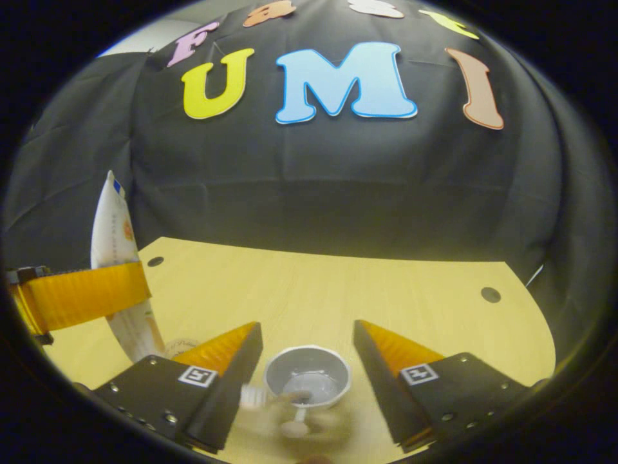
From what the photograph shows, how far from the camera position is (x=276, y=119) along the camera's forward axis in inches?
18.93

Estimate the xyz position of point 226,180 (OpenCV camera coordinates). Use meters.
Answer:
(-0.251, -0.182, 0.583)

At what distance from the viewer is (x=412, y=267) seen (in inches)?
16.07

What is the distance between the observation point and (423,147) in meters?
0.393

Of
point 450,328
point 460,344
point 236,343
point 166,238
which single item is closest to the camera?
point 236,343

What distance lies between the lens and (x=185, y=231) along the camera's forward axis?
2.287ft

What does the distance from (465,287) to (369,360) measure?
357 mm

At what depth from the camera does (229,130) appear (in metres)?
0.528

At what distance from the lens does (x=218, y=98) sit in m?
0.501

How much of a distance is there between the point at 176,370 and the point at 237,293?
0.308 meters

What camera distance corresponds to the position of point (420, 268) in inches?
15.88

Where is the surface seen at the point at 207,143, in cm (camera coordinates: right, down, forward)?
(-33.0, -33.1, 56.1)

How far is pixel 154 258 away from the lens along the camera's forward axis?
46.1 centimetres

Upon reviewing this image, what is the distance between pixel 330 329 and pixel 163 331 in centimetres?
27.7

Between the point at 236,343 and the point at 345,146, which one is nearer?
the point at 236,343

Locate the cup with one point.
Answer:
(306, 385)

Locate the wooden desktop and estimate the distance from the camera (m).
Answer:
(347,290), 0.359 m

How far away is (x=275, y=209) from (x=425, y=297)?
0.444 meters

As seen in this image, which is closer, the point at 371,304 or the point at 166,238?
the point at 371,304
